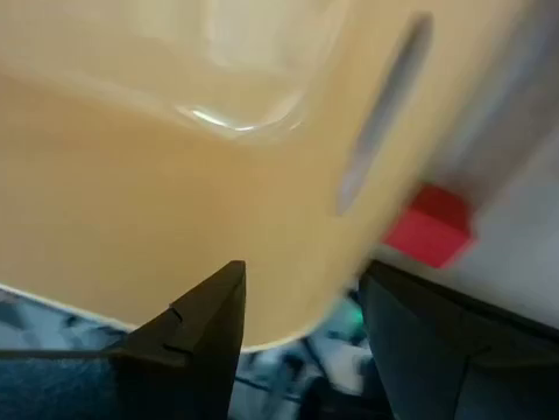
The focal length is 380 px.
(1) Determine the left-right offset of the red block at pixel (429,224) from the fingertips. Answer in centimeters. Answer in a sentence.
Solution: The TCP must translate sideways to align with the red block at pixel (429,224), by 7.0 cm to the right.
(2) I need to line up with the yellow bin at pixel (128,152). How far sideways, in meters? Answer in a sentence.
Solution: The lateral move that lines the hand up with the yellow bin at pixel (128,152) is 0.080 m to the left.
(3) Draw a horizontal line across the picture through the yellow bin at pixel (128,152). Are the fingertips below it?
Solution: Yes.
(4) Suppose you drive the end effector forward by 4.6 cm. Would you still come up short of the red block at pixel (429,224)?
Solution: yes
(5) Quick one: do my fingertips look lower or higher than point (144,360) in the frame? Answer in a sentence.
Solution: In the frame, the fingertips appear higher than point (144,360).
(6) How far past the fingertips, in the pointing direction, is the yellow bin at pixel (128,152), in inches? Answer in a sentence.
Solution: The remaining forward travel before the fingers are even with the yellow bin at pixel (128,152) is 3.4 in.
